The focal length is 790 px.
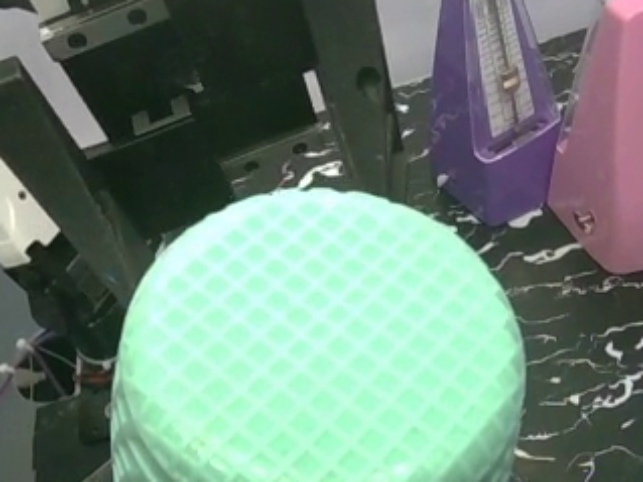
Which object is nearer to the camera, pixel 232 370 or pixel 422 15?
pixel 232 370

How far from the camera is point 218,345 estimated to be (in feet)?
0.212

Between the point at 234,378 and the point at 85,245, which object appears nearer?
the point at 234,378

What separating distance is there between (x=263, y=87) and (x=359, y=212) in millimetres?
204

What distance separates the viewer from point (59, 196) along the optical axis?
24.8 centimetres

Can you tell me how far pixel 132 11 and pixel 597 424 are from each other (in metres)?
0.428

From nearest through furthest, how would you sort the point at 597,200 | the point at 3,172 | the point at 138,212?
the point at 138,212
the point at 3,172
the point at 597,200

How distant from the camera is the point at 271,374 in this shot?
0.063 m

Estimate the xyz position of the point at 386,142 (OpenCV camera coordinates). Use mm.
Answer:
(20, -31, 254)

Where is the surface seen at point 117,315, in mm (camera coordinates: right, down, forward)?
(-166, 61, 641)

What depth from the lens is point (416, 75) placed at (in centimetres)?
91.8

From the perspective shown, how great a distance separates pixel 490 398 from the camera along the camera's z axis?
65 mm

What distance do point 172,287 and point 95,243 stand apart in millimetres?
194

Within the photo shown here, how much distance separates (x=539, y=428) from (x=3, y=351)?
49.2 centimetres

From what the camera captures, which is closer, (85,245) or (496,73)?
(85,245)

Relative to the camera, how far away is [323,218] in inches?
2.90

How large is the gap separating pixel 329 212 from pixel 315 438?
2.3 centimetres

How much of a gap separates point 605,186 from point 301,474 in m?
0.571

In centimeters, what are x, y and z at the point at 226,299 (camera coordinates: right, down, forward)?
(-0.8, 0.5, 6.8)

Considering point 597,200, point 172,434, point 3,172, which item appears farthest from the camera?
point 597,200

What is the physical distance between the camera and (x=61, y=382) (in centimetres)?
68.6

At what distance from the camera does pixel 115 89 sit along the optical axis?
264mm

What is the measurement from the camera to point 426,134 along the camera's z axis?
2.617 feet
